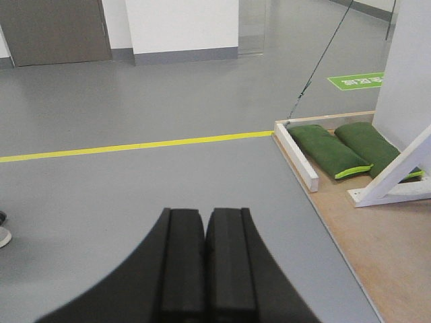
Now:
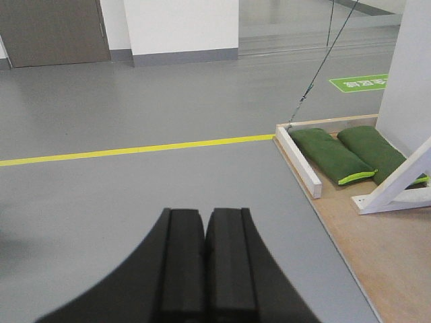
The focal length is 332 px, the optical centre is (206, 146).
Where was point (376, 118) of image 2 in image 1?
[372, 115]
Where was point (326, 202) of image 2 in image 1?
[322, 195]
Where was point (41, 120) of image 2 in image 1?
[44, 118]
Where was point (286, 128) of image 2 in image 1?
[284, 124]
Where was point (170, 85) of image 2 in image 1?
[171, 84]
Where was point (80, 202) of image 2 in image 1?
[83, 196]
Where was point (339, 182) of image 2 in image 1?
[335, 176]
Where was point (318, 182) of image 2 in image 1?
[316, 176]
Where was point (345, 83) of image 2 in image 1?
[343, 81]
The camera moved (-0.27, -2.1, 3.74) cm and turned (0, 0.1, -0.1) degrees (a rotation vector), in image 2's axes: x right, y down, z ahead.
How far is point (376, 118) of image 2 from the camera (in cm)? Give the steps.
Same point in image 1: (372, 115)
Lens distortion: small
Without the rotation = (372, 115) rotated by (0, -0.1, 0.1) degrees = (371, 115)
Shift in x = 371 − 376 = -5 px, too small to triangulate
Depth by eye ≈ 181.7 cm
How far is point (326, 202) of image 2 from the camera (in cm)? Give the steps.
Same point in image 1: (322, 195)
Lens distortion: small
Without the rotation = (322, 195) rotated by (0, -0.1, 0.1) degrees = (321, 195)
Shift in y = 195 − 202 = -7 px, too small to triangulate
Depth by eye ≈ 138.1 cm
